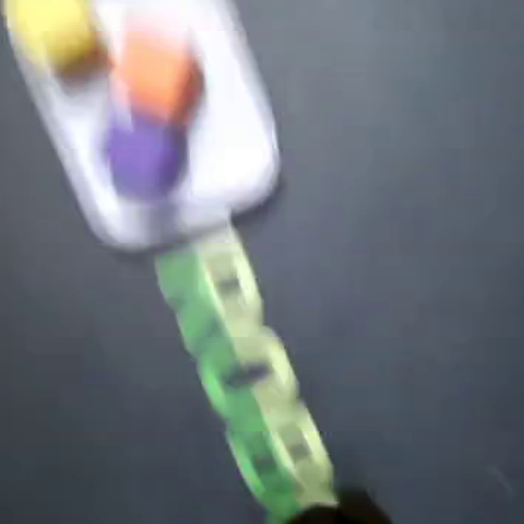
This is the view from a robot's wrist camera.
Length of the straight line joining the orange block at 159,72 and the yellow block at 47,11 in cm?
5.0
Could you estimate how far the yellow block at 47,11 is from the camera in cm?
20.2
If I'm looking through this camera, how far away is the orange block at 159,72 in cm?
20.2
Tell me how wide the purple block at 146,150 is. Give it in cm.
3.2
